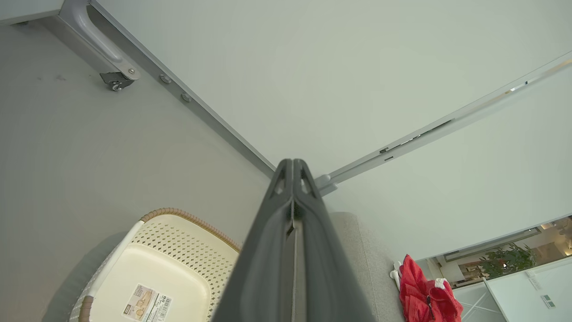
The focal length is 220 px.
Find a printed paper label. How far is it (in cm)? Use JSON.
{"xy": [148, 307], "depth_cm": 39.7}
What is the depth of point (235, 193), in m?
0.747
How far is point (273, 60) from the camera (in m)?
0.626
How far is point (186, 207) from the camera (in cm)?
57.3
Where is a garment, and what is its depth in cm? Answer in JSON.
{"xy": [430, 303], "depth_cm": 50.5}
